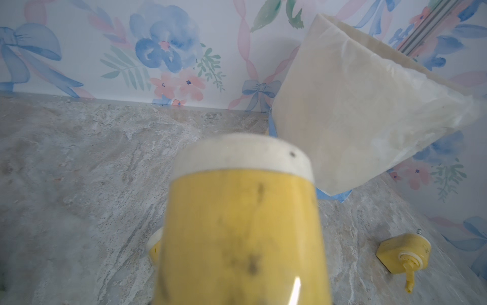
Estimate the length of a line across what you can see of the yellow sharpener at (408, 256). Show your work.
Real size ~ 9.8 cm
Opposite edges: (391, 272), (427, 240)
Size in the image = sqrt((427 - 391)**2 + (272 - 240)**2) = 48 px
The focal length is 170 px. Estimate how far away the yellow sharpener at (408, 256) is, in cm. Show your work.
Distance = focal length * real size / size in the image = 170 * 9.8 / 48 = 34.7 cm
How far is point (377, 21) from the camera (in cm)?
52.0
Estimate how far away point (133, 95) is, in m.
0.46
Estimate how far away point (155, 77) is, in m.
0.44
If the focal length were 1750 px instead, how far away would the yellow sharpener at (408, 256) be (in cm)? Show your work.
Distance = focal length * real size / size in the image = 1750 * 9.8 / 48 = 357.3 cm
